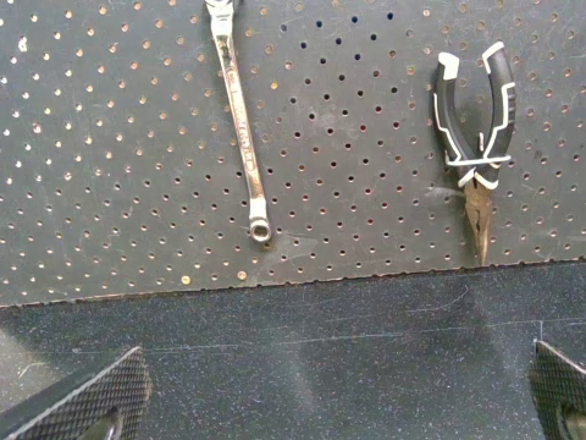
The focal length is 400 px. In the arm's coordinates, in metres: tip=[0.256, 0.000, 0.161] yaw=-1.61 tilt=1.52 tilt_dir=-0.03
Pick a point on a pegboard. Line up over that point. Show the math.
Pegboard: at (94, 183)
Going straight down, the gripper lands: below the image
Error right in the image ≈ -0.217 m
Error up in the image ≈ 0.222 m
Image right, in the arm's axes = (cos(yaw), sin(yaw)) = (cos(-1.61), sin(-1.61)) = (-0.039, -0.999)
Image up, in the arm's axes = (-sin(yaw), cos(yaw)) = (0.999, -0.039)
Move = error right × image right + error up × image up = -0.217 × (-0.039, -0.999) + 0.222 × (0.999, -0.039) = (0.230, 0.208) m
Target = tip + move = (0.256, 0.000) + (0.230, 0.208) = (0.486, 0.208) m
Distance to move = √(0.230² + 0.208²) = 0.310 m
Already lined up (within 0.02 m)? 0.310 ≥ 0.02, so no
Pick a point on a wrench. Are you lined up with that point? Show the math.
Wrench: at (237, 110)
Going straight down, the gripper lands: below the image
Error right in the image ≈ -0.083 m
Error up in the image ≈ 0.223 m
Image right, in the arm's axes = (cos(yaw), sin(yaw)) = (cos(-1.61), sin(-1.61)) = (-0.039, -0.999)
Image up, in the arm's axes = (-sin(yaw), cos(yaw)) = (0.999, -0.039)
Move = error right × image right + error up × image up = -0.083 × (-0.039, -0.999) + 0.223 × (0.999, -0.039) = (0.226, 0.074) m
Target = tip + move = (0.256, 0.000) + (0.226, 0.074) = (0.482, 0.074) m
Distance to move = √(0.226² + 0.074²) = 0.238 m
Lined up (within 0.02 m)? 0.238 ≥ 0.02, so no
